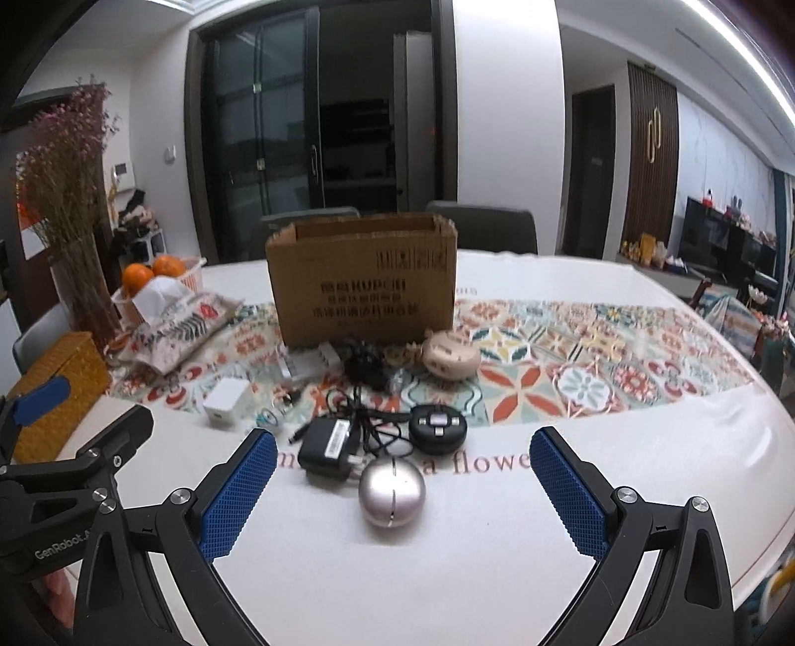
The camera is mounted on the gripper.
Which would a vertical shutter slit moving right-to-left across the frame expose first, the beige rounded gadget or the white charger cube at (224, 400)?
the beige rounded gadget
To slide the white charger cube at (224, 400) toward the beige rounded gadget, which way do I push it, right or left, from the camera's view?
right
